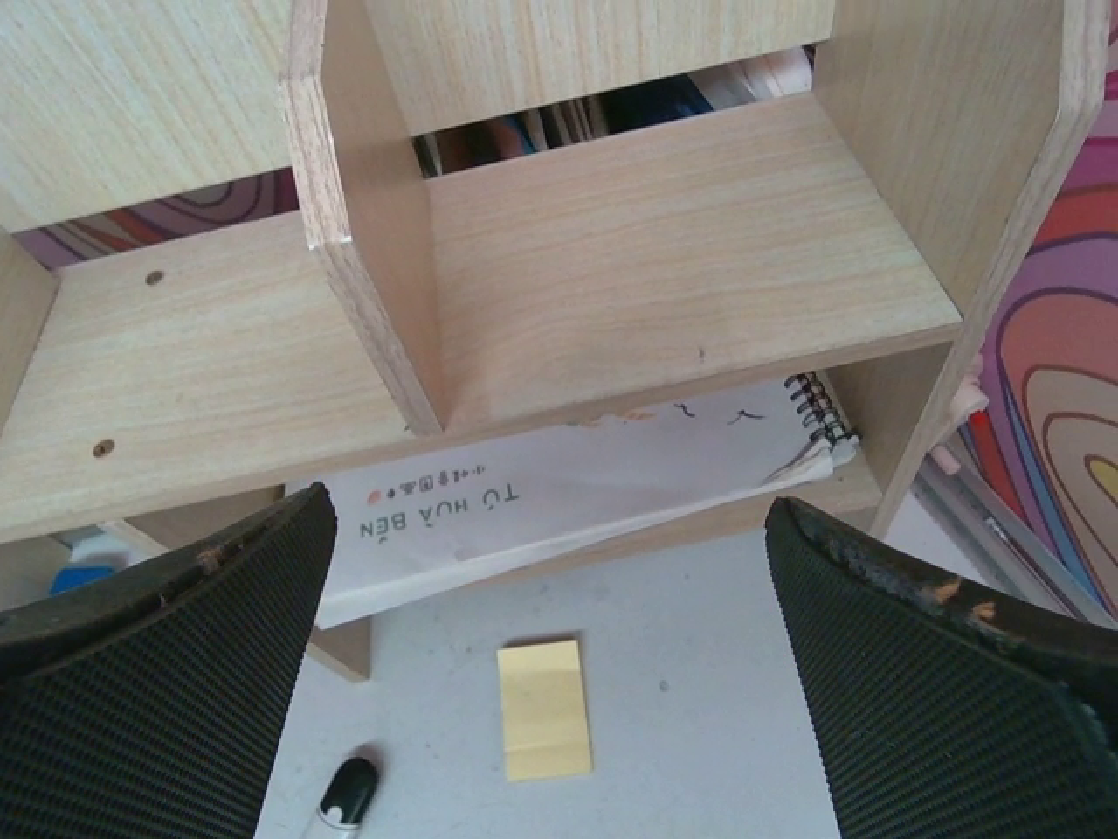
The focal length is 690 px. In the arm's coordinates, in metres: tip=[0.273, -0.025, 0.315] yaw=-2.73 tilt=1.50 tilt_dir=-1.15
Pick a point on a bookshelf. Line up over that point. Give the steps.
Bookshelf: pixel (664, 229)
Going straight down, the gripper lands at: (645, 765)
Offset right in the picture ≈ 0.035 m
Offset up in the picture ≈ 0.155 m
Picture right, in the arm's axes = (cos(yaw), sin(yaw)) = (cos(-2.73), sin(-2.73)) = (-0.916, -0.400)
Picture up, in the arm's axes = (-sin(yaw), cos(yaw)) = (0.400, -0.916)
Move = offset right * picture right + offset up * picture up = 0.035 * (-0.916, -0.400) + 0.155 * (0.400, -0.916) = (0.030, -0.156) m
Goal = tip + move = (0.273, -0.025) + (0.030, -0.156) = (0.303, -0.181) m
Distance to move = sqrt(0.030^2 + (-0.156)^2) = 0.159 m
Lined up before the move (within 0.02 m)? 0.159 >= 0.02, so no
